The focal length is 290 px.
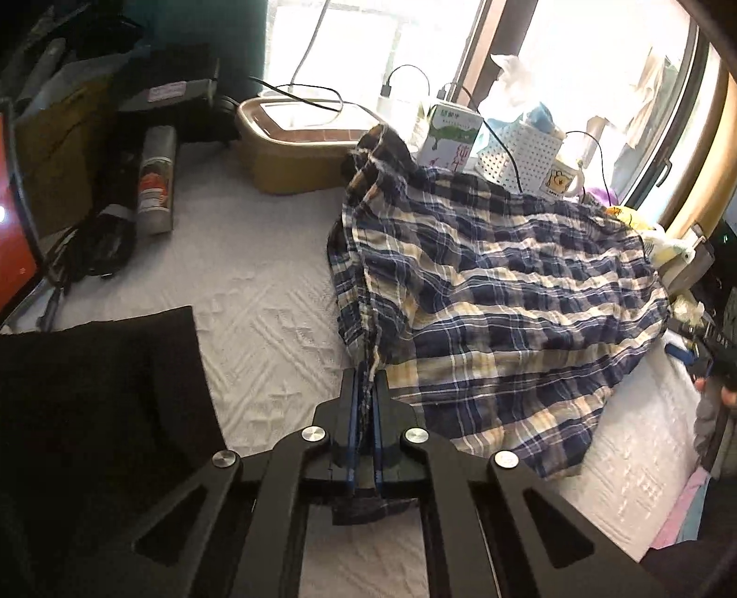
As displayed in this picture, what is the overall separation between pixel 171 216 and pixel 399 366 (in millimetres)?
189

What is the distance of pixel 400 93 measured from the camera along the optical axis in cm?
29.7

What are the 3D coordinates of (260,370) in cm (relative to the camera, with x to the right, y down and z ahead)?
(-5.6, 3.7, 13.7)

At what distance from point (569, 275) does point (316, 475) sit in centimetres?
28.2

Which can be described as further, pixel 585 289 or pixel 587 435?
pixel 585 289

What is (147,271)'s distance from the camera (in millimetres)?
153

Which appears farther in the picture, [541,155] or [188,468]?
[541,155]

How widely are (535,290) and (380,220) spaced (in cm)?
13.8

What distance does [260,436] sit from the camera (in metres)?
0.117

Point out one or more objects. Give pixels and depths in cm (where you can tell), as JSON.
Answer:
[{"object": "white textured cover", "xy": [255, 324], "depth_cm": 15.3}, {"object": "mug", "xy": [561, 182], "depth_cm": 36.4}, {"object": "black cloth", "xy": [87, 393]}, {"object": "tan container", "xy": [297, 147], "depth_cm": 18.9}, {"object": "white perforated basket", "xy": [520, 156], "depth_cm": 31.1}, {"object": "plaid pants", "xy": [497, 295], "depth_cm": 19.6}]

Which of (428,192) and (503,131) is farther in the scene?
(503,131)

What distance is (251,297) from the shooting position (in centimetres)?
16.3

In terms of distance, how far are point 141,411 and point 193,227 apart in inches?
5.76

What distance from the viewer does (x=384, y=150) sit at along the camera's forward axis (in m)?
0.206

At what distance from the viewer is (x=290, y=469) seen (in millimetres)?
61

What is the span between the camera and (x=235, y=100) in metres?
0.213

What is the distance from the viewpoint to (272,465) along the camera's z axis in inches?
2.41

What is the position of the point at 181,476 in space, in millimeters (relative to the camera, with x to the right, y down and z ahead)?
(-78, 74, 83)
